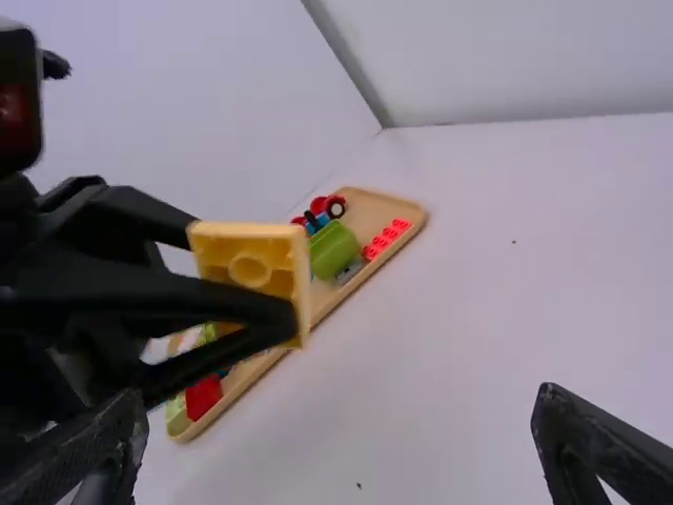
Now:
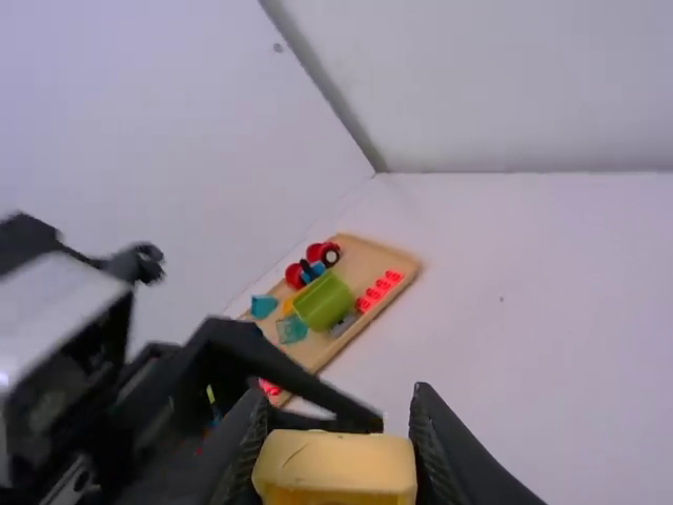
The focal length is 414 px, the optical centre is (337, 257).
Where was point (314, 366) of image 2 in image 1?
[319, 314]
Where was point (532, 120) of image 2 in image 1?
[549, 61]
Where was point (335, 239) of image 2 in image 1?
[341, 192]
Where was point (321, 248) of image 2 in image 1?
[326, 201]
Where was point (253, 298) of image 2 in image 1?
hidden
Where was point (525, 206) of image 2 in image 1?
[538, 152]
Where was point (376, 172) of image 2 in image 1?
[383, 127]
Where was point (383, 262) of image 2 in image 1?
[390, 212]
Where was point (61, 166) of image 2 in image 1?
[58, 114]
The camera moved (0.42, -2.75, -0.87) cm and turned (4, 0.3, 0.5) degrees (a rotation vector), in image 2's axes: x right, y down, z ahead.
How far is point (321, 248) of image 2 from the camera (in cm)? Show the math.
Match in image 1: (326, 201)
Lens distortion: small
With the camera's turn undone = (326, 201) rotated by (-4, -0.3, -0.5) degrees = (324, 230)
Disparity in y = 230 - 248 = -18 px
Pixels from centre = 230 - 257 = -27 px
Depth = (focal length * move down - pixels from centre * move ahead) / disparity = (414 * (-2.75) - (-27) * (-0.87)) / (-18) = (-1138.5 - 23.49) / (-18) = -1161.99 / (-18) = 64.6 cm
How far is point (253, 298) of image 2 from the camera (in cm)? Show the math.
Match in image 1: hidden, so can't triangulate
Depth: about 65.2 cm
